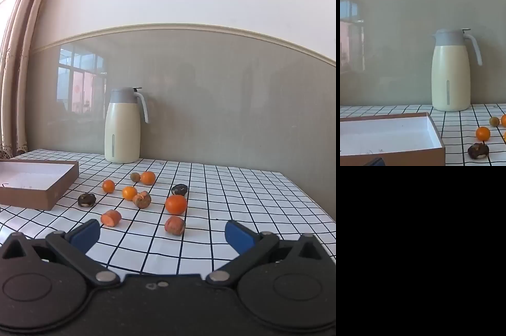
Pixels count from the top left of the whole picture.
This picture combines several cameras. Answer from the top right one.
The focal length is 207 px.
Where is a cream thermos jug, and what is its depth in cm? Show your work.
Location: (451, 70)
Edges: (453, 111), (459, 28)
Size in the image = sqrt((459 - 453)^2 + (111 - 28)^2) = 83 px
True size ≈ 27.5 cm
Depth = focal length * true size / size in the image = 207 * 27.5 / 83 = 68.6 cm
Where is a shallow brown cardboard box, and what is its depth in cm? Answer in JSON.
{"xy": [357, 159], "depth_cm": 28.9}
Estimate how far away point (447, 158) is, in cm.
38.2
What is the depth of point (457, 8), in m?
0.720
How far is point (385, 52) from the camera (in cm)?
76.0
